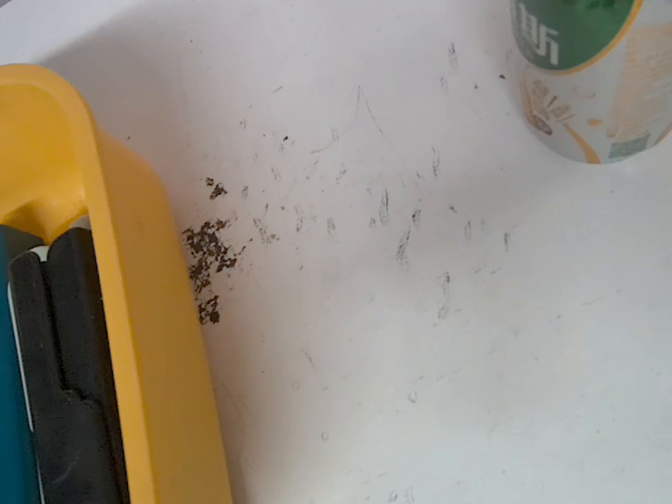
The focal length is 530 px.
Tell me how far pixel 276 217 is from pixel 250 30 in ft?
0.330

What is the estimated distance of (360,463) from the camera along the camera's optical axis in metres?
0.215

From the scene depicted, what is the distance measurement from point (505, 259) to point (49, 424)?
17.7 cm

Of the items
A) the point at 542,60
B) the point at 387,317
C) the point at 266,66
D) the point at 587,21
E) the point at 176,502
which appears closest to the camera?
the point at 587,21

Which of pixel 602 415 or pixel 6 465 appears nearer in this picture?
pixel 602 415

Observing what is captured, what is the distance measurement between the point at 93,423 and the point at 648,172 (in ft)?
0.735

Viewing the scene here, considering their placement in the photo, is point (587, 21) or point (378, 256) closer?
point (587, 21)

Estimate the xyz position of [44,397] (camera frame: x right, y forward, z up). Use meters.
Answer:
(-0.101, 0.206, -0.048)

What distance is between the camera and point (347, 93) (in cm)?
25.5

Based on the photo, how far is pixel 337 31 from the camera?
265 mm

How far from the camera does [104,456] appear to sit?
7.61 inches

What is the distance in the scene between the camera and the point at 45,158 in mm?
265

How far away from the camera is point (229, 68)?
0.932 feet

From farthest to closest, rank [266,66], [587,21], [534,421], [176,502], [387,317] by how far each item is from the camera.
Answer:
[266,66]
[387,317]
[534,421]
[176,502]
[587,21]

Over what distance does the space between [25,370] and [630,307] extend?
0.226m

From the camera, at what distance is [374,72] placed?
25.2 centimetres

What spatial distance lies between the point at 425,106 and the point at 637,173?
0.095 meters

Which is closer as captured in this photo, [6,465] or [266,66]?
[6,465]

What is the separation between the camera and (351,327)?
0.229 m

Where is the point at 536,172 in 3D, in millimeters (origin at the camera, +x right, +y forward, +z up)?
(86, 213, 32)

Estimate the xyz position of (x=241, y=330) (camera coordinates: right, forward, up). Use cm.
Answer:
(-4.0, 24.8, -3.3)

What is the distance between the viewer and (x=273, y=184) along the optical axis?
25.9cm

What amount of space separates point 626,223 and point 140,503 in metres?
0.190
